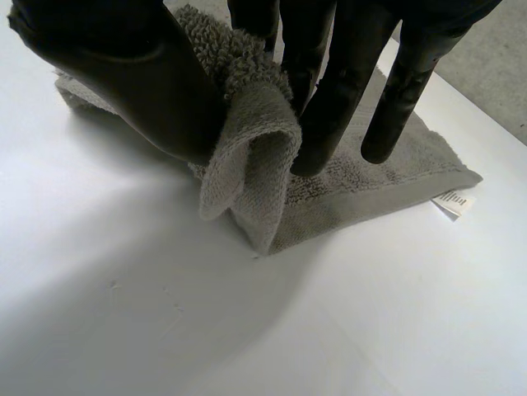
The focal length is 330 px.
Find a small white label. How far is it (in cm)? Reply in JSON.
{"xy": [454, 203], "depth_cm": 27.2}
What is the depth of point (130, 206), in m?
0.143
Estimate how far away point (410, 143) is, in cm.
29.6
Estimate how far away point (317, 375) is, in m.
0.132
